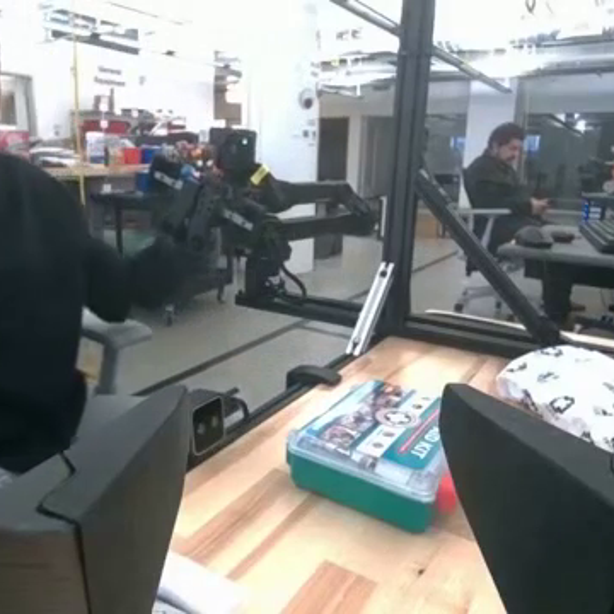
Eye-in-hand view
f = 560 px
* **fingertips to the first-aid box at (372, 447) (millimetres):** 328
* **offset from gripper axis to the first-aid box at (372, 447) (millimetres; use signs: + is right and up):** 71, -188
